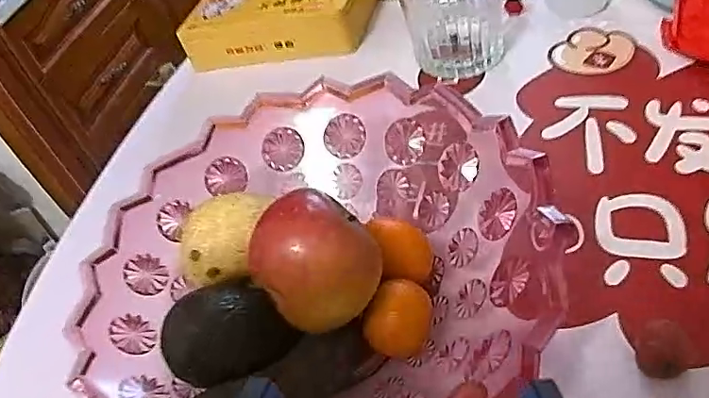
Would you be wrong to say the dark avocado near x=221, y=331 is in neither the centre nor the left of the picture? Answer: yes
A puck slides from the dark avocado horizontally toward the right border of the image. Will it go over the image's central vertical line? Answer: yes
